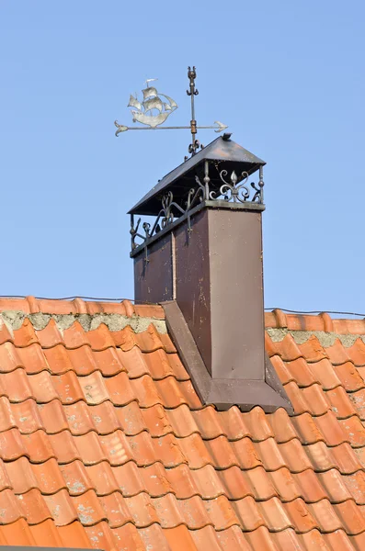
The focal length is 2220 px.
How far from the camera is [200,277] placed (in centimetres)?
1664

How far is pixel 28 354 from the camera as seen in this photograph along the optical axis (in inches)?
598

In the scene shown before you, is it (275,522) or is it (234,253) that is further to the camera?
(234,253)

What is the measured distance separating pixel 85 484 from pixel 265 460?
2010 mm

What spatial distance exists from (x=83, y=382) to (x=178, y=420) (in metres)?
0.70

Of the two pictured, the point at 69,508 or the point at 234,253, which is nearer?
the point at 69,508

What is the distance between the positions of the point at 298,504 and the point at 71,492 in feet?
6.16

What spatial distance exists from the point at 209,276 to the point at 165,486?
281 centimetres

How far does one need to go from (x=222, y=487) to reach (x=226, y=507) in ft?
1.08

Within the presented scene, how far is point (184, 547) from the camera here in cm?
1327

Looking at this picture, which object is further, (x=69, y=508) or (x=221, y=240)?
(x=221, y=240)

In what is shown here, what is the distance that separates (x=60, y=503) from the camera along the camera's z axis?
13023 millimetres

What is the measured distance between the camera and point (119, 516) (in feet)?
43.4

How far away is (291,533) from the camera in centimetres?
1397

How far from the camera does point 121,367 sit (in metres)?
15.5

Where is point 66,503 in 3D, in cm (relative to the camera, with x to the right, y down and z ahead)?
(-68, 134, 1302)

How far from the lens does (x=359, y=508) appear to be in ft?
48.4

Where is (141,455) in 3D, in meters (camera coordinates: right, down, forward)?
(-0.27, 1.16, 14.35)

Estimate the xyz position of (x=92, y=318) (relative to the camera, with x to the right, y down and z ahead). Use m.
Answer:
(-0.66, 0.32, 16.36)

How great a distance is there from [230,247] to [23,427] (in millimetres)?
3255

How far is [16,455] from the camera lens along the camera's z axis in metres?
13.3
